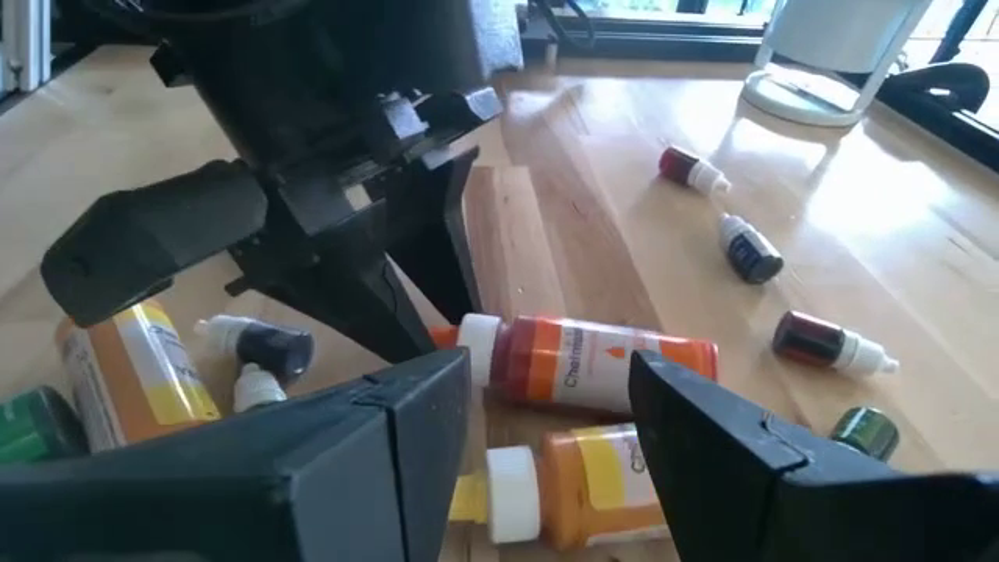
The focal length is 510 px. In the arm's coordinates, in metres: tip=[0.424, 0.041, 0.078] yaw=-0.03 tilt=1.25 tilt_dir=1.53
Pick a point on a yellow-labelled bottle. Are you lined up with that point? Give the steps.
Yellow-labelled bottle: pixel (141, 392)
Going straight down, the gripper lands at: (538, 519)
Gap right in the picture ≈ -0.124 m
Gap up in the picture ≈ 0.026 m
Picture right, in the arm's axes = (cos(yaw), sin(yaw)) = (cos(-0.03), sin(-0.03)) = (1.000, -0.030)
Picture up, in the arm's axes = (-sin(yaw), cos(yaw)) = (0.030, 1.000)
Move = gap right × picture right + gap up × picture up = -0.124 × (1.000, -0.030) + 0.026 × (0.030, 1.000) = (-0.123, 0.030) m
Target = tip + move = (0.424, 0.041) + (-0.123, 0.030) = (0.301, 0.071) m
Distance to move = √((-0.123)² + 0.030²) = 0.127 m
Lined up (within 0.02 m)? 0.127 ≥ 0.02, so no
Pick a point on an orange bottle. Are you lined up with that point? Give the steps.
Orange bottle: pixel (547, 359)
Going straight down, the gripper lands at: (538, 519)
Gap right in the picture ≈ 0.003 m
Gap up in the picture ≈ 0.050 m
Picture right, in the arm's axes = (cos(yaw), sin(yaw)) = (cos(-0.03), sin(-0.03)) = (1.000, -0.030)
Picture up, in the arm's axes = (-sin(yaw), cos(yaw)) = (0.030, 1.000)
Move = gap right × picture right + gap up × picture up = 0.003 × (1.000, -0.030) + 0.050 × (0.030, 1.000) = (0.005, 0.050) m
Target = tip + move = (0.424, 0.041) + (0.005, 0.050) = (0.429, 0.091) m
Distance to move = √(0.005² + 0.050²) = 0.050 m
Lined up (within 0.02 m)? 0.050 ≥ 0.02, so no
